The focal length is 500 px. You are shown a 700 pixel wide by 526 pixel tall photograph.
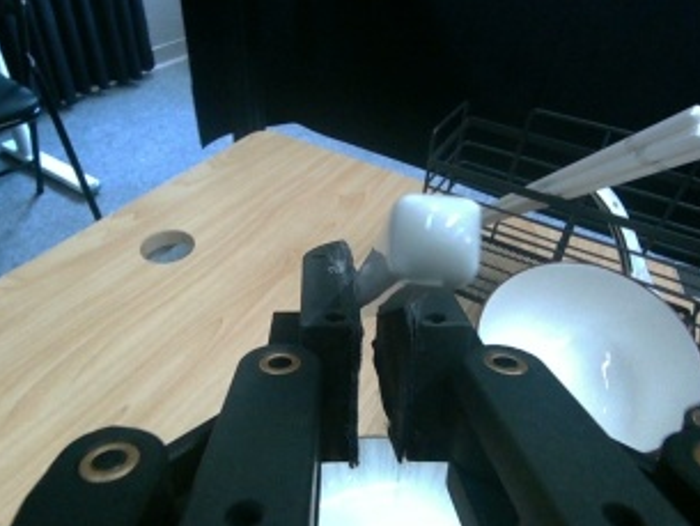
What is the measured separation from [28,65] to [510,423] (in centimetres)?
143.3

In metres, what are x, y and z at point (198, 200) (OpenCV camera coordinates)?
(-0.159, -0.065, 0.515)

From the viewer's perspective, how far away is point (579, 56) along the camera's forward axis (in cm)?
111.5

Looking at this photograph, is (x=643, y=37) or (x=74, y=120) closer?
(x=643, y=37)

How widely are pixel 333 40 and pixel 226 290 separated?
1220 millimetres

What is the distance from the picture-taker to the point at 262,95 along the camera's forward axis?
1.510m

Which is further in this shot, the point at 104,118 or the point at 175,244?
the point at 104,118

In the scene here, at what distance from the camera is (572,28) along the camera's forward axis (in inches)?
43.19

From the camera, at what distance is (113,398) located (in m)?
0.328

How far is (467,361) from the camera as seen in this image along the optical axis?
0.075 metres

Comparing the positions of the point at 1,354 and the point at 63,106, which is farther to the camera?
the point at 63,106

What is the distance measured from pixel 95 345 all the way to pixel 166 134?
174.0 cm

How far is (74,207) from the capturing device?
1.507m

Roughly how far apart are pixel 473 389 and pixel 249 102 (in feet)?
5.051

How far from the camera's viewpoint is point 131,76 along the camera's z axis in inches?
88.88

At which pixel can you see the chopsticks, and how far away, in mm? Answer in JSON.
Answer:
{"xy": [639, 155], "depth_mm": 251}

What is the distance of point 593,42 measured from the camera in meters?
1.089

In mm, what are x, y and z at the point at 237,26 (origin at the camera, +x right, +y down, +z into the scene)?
(-310, -648, 1353)
